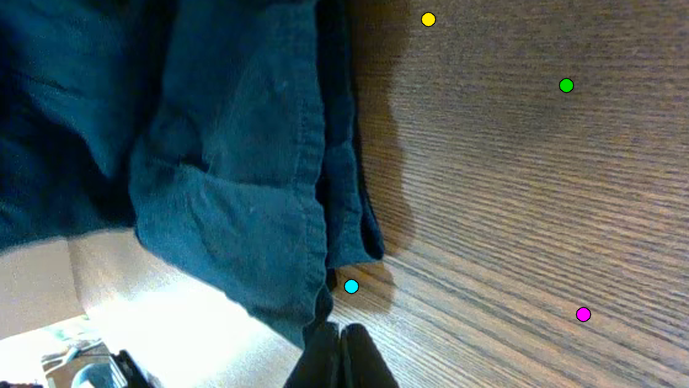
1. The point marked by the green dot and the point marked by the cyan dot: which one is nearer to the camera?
point marked by the green dot
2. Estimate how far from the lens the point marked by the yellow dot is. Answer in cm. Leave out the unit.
15.6
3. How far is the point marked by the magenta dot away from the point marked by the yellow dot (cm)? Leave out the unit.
12.0
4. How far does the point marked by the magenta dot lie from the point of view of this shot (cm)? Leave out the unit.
13.2
